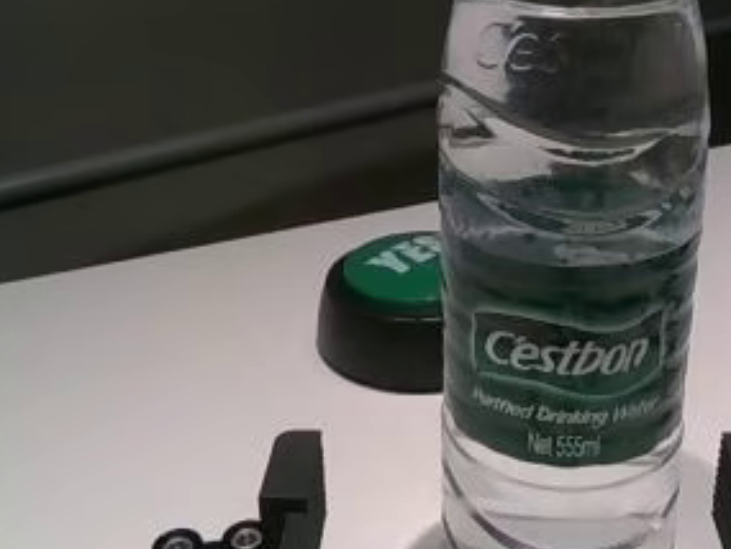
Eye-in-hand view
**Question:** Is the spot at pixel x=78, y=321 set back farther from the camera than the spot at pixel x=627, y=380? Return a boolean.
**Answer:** True

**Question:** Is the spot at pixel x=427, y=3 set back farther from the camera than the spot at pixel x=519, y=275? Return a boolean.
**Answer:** True

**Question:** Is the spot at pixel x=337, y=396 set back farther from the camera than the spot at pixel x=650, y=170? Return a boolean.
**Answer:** True

